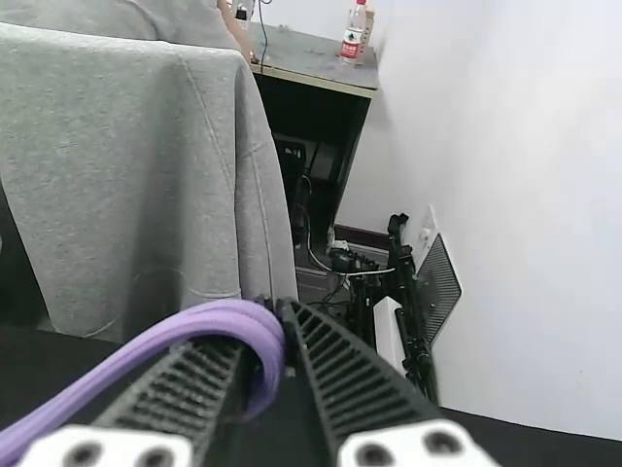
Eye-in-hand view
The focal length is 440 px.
Q1. Find the real distance, not the image one, between the point at (174, 172) and the point at (521, 336). Use mm. Digits only.
A1. 670

Q2. What's the depth of the point at (136, 92) in this frame (mm)? Digits only.
A2. 491

Q3. How far apart are the point at (98, 241) and the point at (136, 92) in real space, point to point (mm)? Digits only.
A3. 196

Q4. How far is the point at (379, 143) from me, looking through this camera (mm)? Digits only.
A4. 1607

Q5. depth from camera for the point at (521, 336)
Use mm. Digits only.
A5. 815

Q6. Can you see whether the point at (106, 221) or the point at (80, 349) is farther from the camera?
A6. point at (106, 221)

Q7. If I'm looking through this camera, how far away is the point at (98, 241) (mm)? Digits only.
A7. 560

Q8. What's the z-distance of the point at (174, 172) from the camera (mm)? Digits only.
A8. 569

